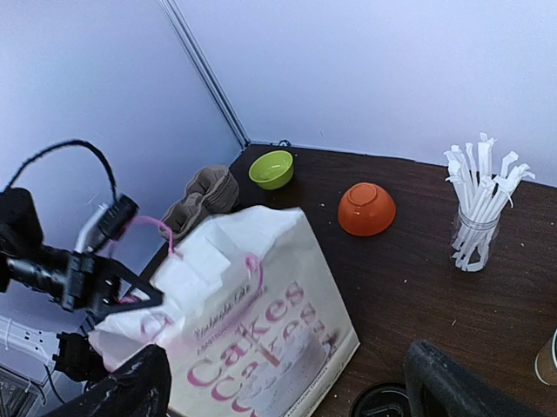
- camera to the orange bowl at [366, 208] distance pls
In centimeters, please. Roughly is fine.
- The picture puts the orange bowl at [366, 208] at a depth of 52 centimetres.
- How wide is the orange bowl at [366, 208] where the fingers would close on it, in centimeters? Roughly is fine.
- Edge to edge, the orange bowl at [366, 208] spans 11 centimetres.
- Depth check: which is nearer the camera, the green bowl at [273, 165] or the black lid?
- Between the green bowl at [273, 165] and the black lid, the one more in the foreground is the black lid.
